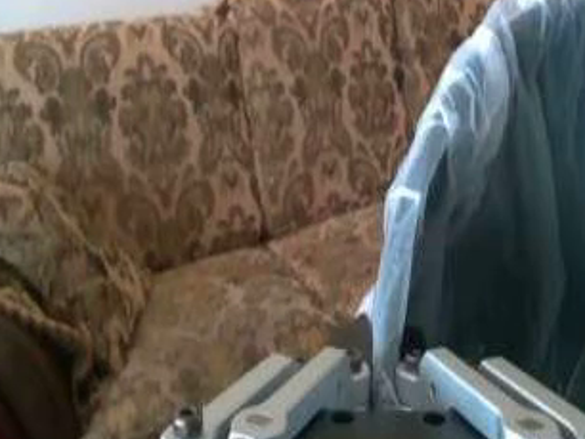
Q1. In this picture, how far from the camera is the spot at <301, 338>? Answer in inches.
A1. 50.3 inches

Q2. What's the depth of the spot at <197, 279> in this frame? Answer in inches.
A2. 62.8 inches

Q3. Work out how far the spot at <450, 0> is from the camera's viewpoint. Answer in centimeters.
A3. 200.3 centimeters

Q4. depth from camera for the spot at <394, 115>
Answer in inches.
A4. 77.1 inches

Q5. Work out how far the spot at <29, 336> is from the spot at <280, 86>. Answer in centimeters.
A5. 93.6 centimeters

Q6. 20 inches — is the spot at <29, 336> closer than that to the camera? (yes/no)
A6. No

